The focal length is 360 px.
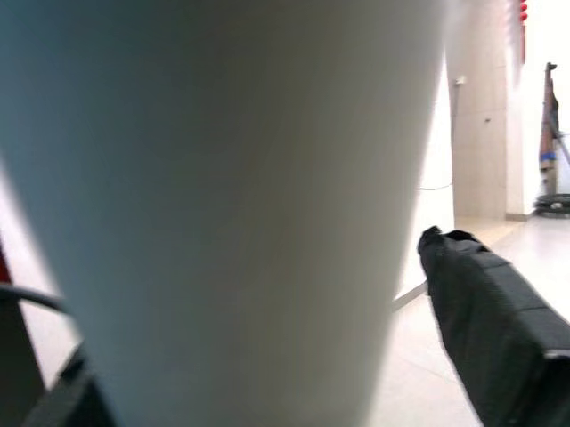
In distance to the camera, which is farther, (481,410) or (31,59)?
(481,410)

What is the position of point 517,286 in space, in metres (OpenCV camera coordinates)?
(0.044, 0.015, 0.068)

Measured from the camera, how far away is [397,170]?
49mm

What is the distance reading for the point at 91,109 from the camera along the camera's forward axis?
3.5 cm

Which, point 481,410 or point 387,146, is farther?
point 481,410

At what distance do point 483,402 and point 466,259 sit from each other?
0.028 meters

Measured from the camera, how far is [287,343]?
4.5cm

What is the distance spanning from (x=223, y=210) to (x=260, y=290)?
1.1 centimetres

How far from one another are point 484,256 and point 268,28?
0.071 m

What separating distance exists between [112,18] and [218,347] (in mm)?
37

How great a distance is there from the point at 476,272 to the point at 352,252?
43 mm

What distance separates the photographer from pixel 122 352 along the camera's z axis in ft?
0.153

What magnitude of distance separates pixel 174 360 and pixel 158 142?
28 millimetres

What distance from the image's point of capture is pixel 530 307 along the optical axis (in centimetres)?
6.2

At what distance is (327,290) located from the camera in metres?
0.046

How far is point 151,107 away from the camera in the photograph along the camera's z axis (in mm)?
34

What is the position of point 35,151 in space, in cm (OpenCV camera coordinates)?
(-2.6, -0.6, 3.7)

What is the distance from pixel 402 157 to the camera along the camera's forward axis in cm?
4.9

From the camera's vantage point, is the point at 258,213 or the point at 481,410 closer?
the point at 258,213

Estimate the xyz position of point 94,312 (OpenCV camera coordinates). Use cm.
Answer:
(-2.4, 1.3, 4.5)

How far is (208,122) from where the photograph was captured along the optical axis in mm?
34
